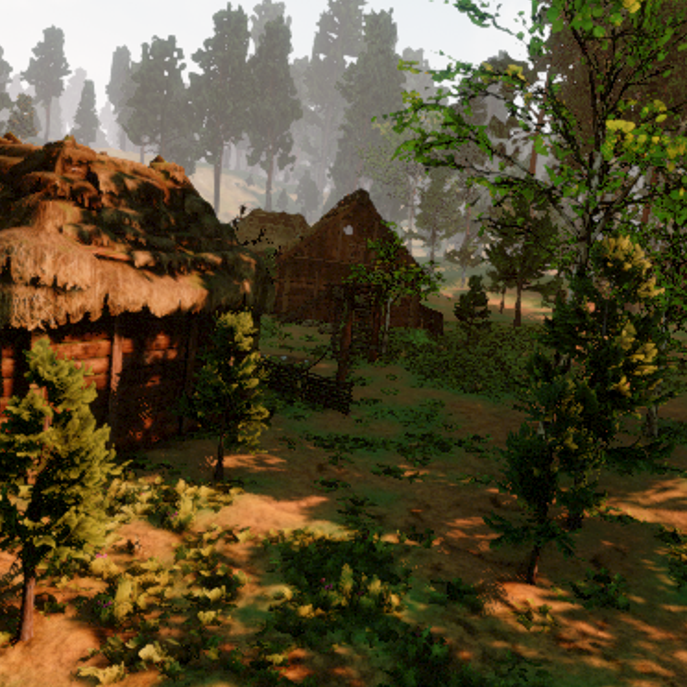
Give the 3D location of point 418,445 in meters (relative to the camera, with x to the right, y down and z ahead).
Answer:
(2.22, 2.87, 16.72)

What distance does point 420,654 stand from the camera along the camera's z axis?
7.96 meters

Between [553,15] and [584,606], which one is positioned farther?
[553,15]

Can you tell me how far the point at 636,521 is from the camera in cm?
1250

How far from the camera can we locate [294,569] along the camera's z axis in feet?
32.5

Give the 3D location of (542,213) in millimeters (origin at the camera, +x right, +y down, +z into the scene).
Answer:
(24900, -16214, 69914)

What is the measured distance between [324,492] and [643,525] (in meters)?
7.07

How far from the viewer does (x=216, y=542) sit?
420 inches

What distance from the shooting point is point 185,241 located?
1453 centimetres

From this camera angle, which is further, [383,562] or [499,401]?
[499,401]

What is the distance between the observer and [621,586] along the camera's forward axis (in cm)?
990

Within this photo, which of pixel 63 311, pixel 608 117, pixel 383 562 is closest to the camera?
pixel 383 562

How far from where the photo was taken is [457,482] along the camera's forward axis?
14.4 meters

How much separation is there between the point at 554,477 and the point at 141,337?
367 inches

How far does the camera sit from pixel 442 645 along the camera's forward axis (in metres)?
8.16

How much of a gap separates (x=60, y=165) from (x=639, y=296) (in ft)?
40.1

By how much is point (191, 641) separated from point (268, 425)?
17.9 ft

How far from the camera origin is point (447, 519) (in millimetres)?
12337

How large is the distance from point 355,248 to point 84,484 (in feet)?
96.2

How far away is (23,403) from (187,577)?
3.96 metres

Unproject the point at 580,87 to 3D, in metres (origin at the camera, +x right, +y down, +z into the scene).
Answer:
(21.78, -23.39, 50.35)

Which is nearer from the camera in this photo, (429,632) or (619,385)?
(429,632)

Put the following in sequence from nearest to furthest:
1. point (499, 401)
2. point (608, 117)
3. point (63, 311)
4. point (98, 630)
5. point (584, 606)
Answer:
point (98, 630) → point (584, 606) → point (63, 311) → point (608, 117) → point (499, 401)
